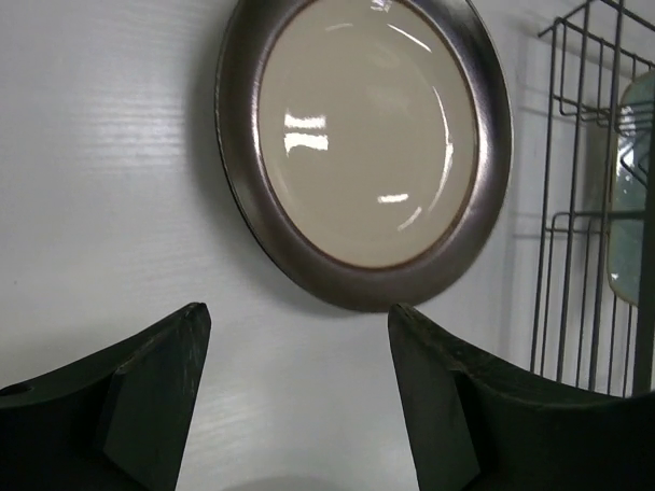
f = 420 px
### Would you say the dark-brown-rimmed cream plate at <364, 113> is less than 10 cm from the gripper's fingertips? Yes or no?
no

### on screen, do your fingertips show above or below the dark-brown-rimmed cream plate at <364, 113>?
below

